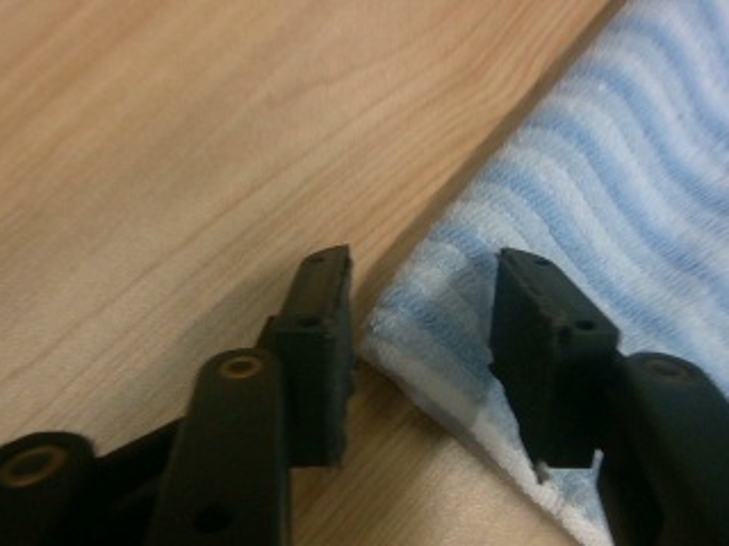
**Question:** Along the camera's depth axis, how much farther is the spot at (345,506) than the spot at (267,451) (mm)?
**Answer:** 57 mm

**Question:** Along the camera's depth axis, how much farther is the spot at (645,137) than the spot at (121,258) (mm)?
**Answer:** 20 mm

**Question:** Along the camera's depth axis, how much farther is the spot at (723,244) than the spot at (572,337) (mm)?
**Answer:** 61 mm

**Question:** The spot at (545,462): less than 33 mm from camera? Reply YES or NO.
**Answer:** NO

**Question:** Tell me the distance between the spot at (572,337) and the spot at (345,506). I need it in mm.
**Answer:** 71 mm

